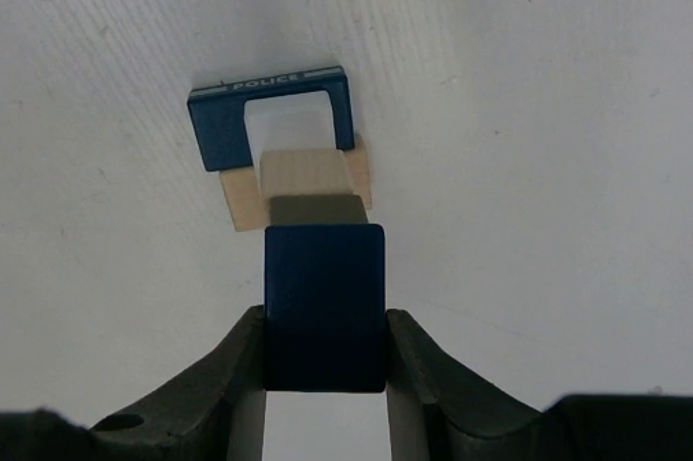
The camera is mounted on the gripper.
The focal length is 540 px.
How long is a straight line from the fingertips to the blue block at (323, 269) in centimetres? Around 2.0 centimeters
